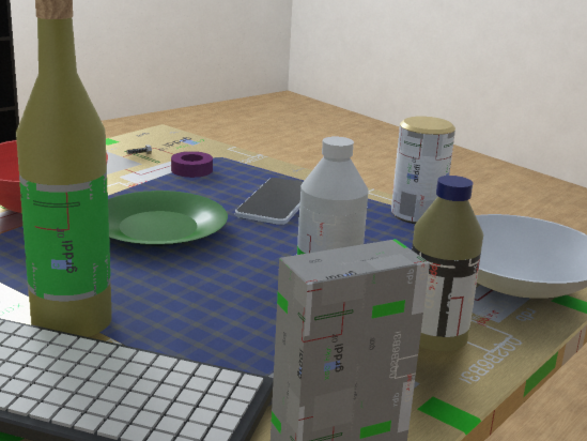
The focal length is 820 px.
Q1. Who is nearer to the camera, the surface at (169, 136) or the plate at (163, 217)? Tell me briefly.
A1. The closer one is the plate at (163, 217).

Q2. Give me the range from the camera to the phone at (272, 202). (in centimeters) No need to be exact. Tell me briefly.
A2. Its depth is about 105 cm.

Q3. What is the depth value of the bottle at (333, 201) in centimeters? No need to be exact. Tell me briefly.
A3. Around 79 cm.

